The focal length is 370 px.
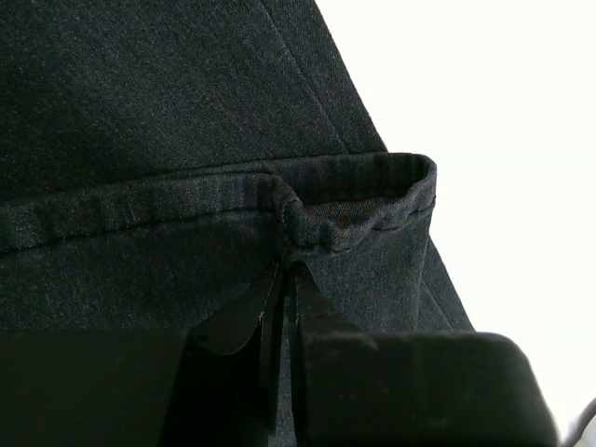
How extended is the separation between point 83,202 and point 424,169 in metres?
0.12

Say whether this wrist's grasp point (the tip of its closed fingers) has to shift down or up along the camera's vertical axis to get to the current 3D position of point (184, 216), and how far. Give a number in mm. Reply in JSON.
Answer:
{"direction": "up", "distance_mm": 20}

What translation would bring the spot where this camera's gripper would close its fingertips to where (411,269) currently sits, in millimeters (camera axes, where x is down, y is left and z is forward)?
(2, -56, 15)

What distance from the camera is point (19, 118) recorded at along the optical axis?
0.342 ft

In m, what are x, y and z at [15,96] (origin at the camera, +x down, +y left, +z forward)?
(-0.038, 0.081, 0.102)

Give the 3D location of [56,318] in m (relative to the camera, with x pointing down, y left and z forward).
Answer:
(0.030, 0.082, 0.121)

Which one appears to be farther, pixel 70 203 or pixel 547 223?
pixel 547 223

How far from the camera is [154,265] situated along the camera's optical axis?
12.8 cm

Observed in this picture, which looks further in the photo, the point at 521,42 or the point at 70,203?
the point at 521,42

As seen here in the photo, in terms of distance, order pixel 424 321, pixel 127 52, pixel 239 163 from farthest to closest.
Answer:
pixel 424 321 → pixel 239 163 → pixel 127 52

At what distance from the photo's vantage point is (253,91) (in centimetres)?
12.4

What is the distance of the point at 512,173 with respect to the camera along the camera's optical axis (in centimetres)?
17.9

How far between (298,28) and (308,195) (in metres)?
0.06

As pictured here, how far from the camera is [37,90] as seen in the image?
104 mm

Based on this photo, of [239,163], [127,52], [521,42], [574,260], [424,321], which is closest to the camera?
[127,52]

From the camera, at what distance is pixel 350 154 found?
14.4 cm

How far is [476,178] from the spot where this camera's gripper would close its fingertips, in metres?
0.10

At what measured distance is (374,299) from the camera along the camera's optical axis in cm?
16.2

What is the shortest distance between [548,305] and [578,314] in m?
0.04

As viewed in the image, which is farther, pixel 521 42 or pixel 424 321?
pixel 424 321

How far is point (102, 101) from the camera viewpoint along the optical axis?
4.33 inches

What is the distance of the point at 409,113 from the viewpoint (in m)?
0.15

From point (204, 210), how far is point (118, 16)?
0.06 metres

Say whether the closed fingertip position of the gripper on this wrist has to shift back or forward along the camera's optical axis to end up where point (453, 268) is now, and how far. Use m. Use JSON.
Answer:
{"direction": "forward", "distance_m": 0.038}

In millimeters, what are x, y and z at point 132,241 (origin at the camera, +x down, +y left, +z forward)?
(4, 57, 122)

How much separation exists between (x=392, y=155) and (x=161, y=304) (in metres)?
0.11

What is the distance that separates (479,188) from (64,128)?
0.561ft
